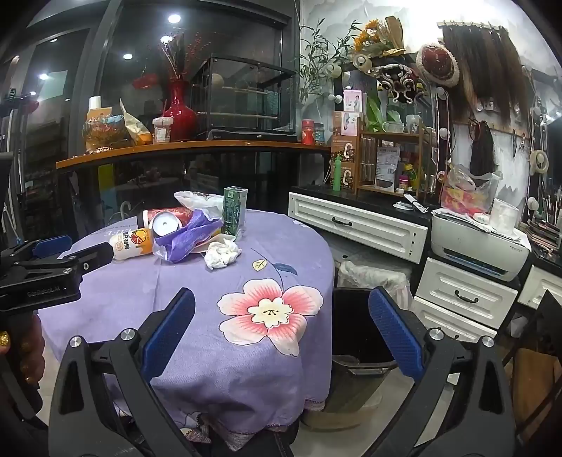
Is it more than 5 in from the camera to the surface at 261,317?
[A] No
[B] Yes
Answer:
[B]
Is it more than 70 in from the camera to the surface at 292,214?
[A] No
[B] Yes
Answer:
[A]
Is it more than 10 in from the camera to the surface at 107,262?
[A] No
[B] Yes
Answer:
[A]
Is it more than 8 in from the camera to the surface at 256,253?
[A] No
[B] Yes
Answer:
[B]
